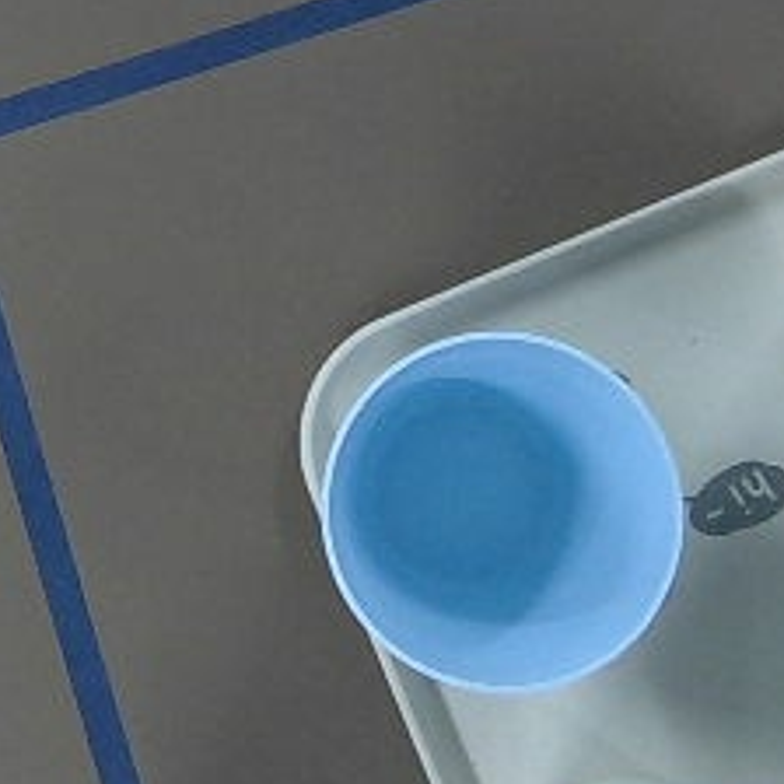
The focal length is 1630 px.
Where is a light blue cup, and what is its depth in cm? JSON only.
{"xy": [502, 477], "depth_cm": 42.8}
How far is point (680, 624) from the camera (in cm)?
42.4
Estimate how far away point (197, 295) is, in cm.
44.1
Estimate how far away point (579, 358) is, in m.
0.354
